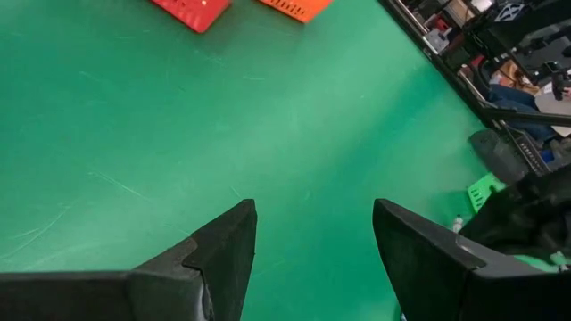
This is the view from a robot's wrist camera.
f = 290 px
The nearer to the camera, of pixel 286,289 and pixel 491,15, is pixel 286,289.
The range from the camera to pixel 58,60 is 16.6 cm.
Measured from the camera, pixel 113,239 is 13.9 cm away.
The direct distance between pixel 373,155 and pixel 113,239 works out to 25.5 cm.
